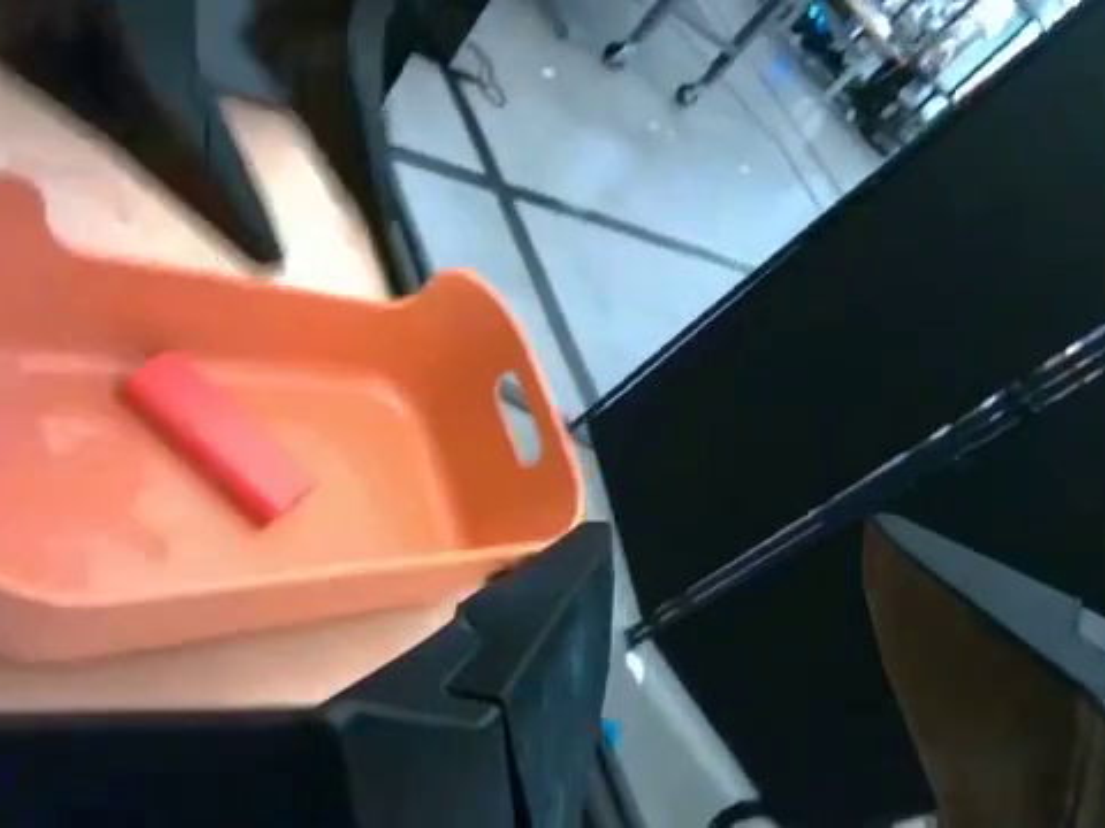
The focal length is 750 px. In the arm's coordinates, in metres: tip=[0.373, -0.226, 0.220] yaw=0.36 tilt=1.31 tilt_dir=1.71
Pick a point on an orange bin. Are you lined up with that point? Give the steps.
Orange bin: pixel (95, 555)
Spot straight below the gripper: below the picture
Offset right in the picture ≈ -0.084 m
Offset up in the picture ≈ 0.087 m
Picture right, in the arm's axes = (cos(yaw), sin(yaw)) = (cos(0.36), sin(0.36)) = (0.936, 0.352)
Picture up, in the arm's axes = (-sin(yaw), cos(yaw)) = (-0.352, 0.936)
Move = offset right × picture right + offset up × picture up = -0.084 × (0.936, 0.352) + 0.087 × (-0.352, 0.936) = (-0.109, 0.052) m
Goal = tip + move = (0.373, -0.226) + (-0.109, 0.052) = (0.264, -0.174) m
Distance to move = √((-0.109)² + 0.052²) = 0.121 m
Lined up (within 0.02 m)? 0.121 ≥ 0.02, so no
